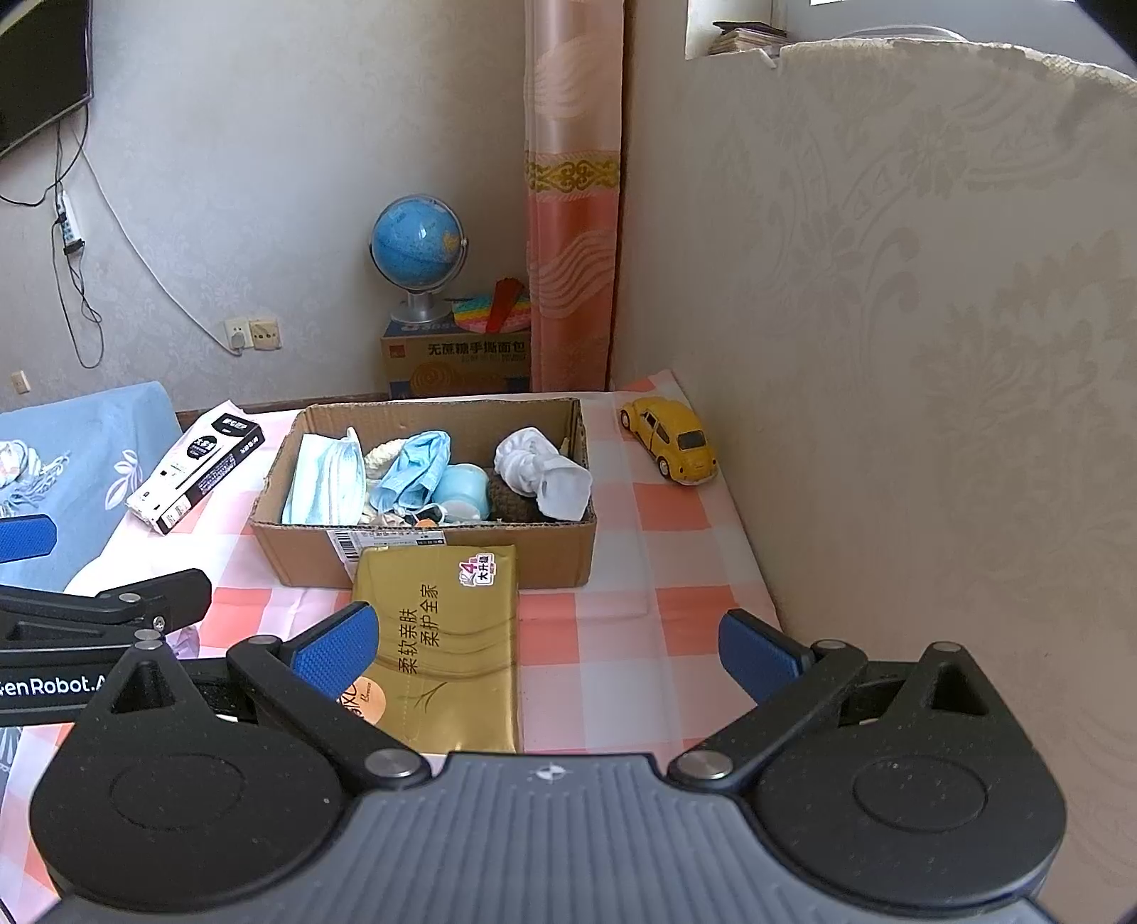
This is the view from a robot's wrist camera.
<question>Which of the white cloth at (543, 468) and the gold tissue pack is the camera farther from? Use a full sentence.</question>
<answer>Depth comparison of the white cloth at (543, 468) and the gold tissue pack: the farther is the white cloth.</answer>
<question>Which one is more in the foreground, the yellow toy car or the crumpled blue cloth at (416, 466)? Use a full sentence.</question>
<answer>Between the crumpled blue cloth at (416, 466) and the yellow toy car, the nearer to the camera turns out to be the crumpled blue cloth.</answer>
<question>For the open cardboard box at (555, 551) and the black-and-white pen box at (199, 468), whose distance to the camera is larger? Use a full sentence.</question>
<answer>Looking at the open cardboard box at (555, 551) and the black-and-white pen box at (199, 468), the one further back is the black-and-white pen box.</answer>
